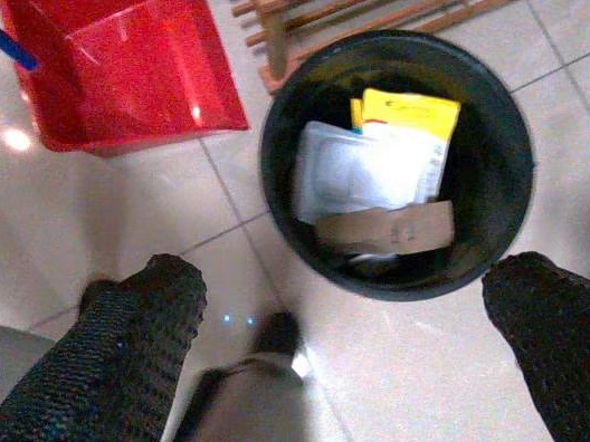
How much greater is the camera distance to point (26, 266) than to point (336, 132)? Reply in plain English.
With point (336, 132) set to zero depth, point (26, 266) sits at 5.5 inches.

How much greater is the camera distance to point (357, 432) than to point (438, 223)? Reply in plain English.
With point (438, 223) set to zero depth, point (357, 432) sits at 4.7 inches.

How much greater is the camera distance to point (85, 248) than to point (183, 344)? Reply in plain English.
With point (183, 344) set to zero depth, point (85, 248) sits at 21.6 inches.

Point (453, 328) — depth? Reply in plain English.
In this image, the depth of point (453, 328) is roughly 24.0 inches.

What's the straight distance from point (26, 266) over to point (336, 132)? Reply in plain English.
distance from point (26, 266) to point (336, 132) is roughly 18.4 inches

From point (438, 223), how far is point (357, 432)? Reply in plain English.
The real-world distance between point (438, 223) and point (357, 432) is approximately 12.4 inches.

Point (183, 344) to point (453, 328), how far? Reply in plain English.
Point (183, 344) and point (453, 328) are 23.0 inches apart.

